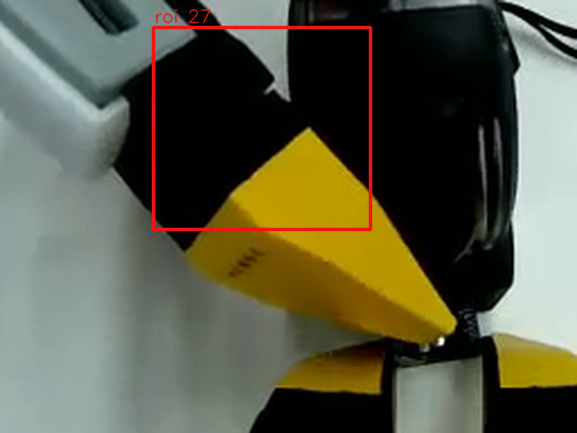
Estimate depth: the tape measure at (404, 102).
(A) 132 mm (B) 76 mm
(B) 76 mm
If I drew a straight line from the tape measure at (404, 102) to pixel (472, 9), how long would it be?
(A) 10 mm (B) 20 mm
(B) 20 mm
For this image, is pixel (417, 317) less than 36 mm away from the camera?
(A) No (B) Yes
(A) No
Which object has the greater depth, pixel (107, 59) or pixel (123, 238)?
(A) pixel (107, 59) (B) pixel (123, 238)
(B) pixel (123, 238)
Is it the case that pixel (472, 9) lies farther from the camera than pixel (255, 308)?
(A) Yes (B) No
(B) No
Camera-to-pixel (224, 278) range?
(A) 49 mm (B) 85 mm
(B) 85 mm
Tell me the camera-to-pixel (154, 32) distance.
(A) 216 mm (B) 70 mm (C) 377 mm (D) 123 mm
(B) 70 mm
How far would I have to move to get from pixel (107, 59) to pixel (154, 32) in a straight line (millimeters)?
10 mm
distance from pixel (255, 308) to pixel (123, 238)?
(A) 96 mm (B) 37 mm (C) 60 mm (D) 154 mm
(C) 60 mm
